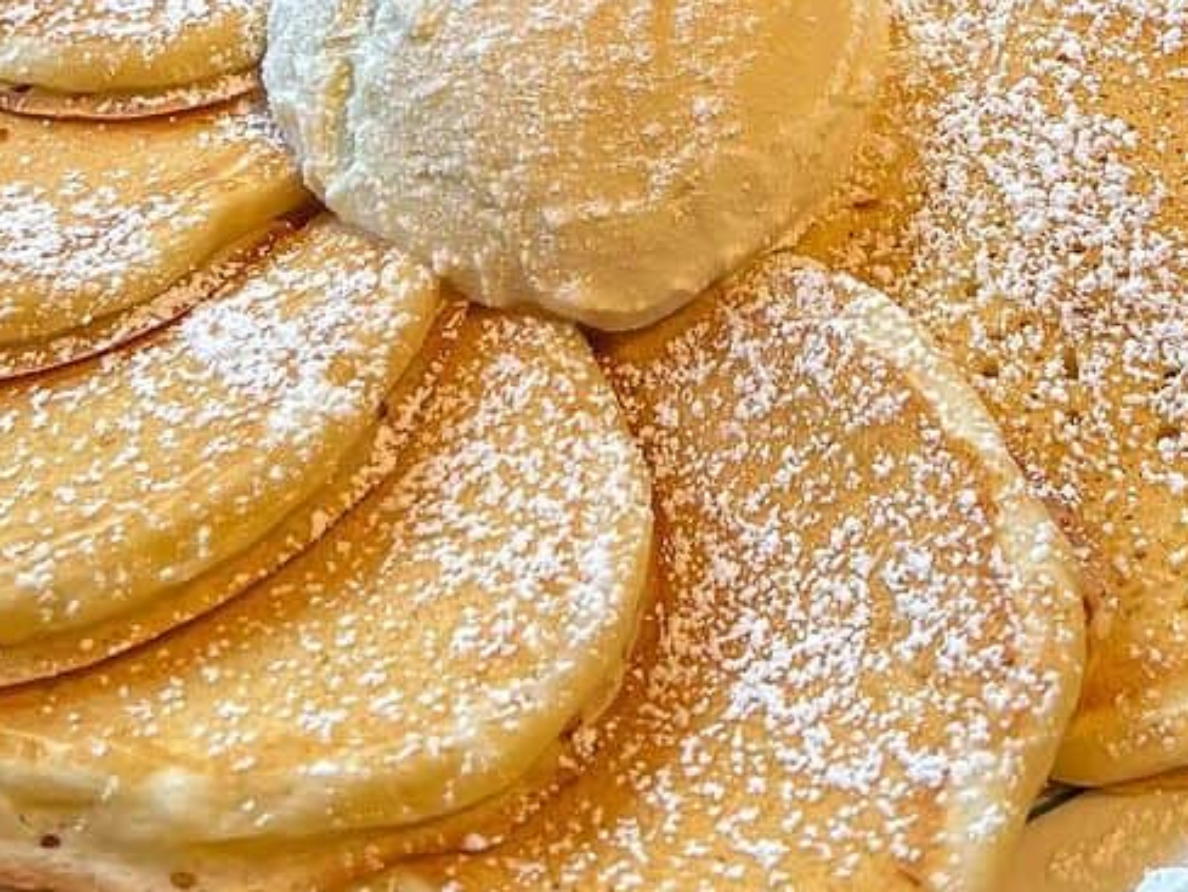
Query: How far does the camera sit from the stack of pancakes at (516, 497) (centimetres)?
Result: 32.0 centimetres
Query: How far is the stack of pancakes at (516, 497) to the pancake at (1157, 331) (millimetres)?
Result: 61 millimetres
